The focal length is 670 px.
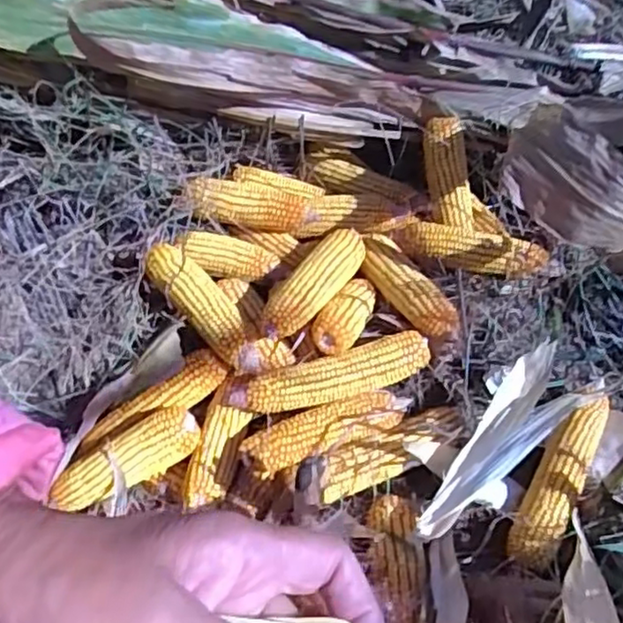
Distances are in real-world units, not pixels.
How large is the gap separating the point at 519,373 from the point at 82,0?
670 millimetres

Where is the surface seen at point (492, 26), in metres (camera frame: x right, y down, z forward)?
(0.307, -0.484, 1.110)

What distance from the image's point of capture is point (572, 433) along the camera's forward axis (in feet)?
2.398

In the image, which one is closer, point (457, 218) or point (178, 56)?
point (178, 56)

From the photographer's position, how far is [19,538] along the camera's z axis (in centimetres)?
18.9

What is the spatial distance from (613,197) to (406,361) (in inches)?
10.16

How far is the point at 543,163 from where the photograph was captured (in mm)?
634

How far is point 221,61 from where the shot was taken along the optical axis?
75.2cm

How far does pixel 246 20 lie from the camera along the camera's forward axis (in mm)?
851

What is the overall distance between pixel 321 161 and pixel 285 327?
0.319 metres

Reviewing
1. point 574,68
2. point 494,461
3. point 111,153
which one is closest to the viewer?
point 494,461

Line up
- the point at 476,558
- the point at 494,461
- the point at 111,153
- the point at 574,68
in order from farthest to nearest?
the point at 574,68, the point at 111,153, the point at 476,558, the point at 494,461

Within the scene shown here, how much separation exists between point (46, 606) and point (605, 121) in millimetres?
791

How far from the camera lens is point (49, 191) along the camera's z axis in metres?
0.780

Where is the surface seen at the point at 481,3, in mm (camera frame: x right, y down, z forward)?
(324, -586, 1246)

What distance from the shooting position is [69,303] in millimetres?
774

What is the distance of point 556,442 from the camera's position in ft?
2.400

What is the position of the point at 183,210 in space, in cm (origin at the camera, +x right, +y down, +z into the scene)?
(-15.4, -12.3, 80.1)

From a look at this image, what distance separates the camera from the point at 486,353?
0.766 meters

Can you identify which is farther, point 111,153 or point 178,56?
point 111,153

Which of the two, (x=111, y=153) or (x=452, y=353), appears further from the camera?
(x=111, y=153)

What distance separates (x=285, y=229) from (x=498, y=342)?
28.7 centimetres

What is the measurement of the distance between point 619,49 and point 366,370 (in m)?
0.615
